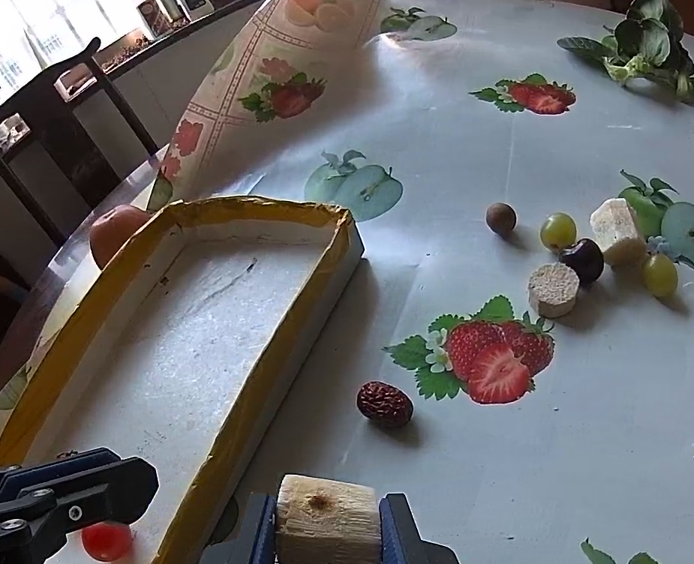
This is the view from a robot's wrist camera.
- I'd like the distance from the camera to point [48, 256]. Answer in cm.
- Around 112.6 cm.
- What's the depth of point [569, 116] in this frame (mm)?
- It's 349 mm away.
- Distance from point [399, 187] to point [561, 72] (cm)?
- The distance is about 22.0 cm.
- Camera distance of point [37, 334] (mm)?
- Roughly 485 mm from the viewpoint.
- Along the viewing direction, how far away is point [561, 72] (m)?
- Roughly 0.390 m from the viewpoint.
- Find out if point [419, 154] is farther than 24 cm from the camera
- Yes.
